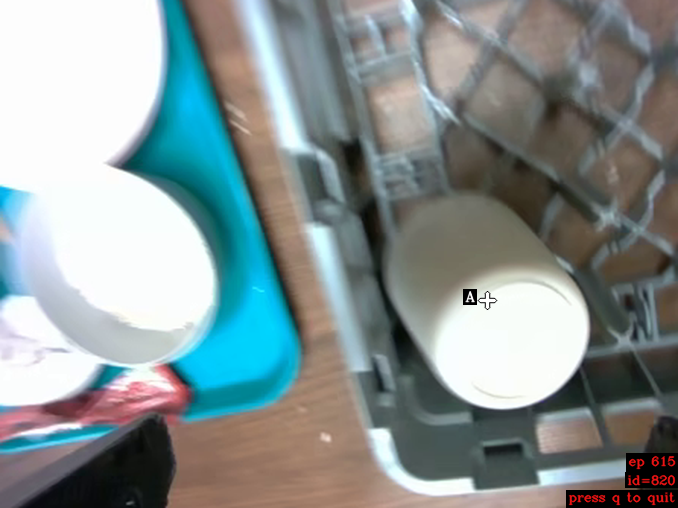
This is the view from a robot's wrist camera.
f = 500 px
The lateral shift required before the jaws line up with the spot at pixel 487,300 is 26 millimeters to the right.
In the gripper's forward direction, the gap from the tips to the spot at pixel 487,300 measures 69 millimeters.
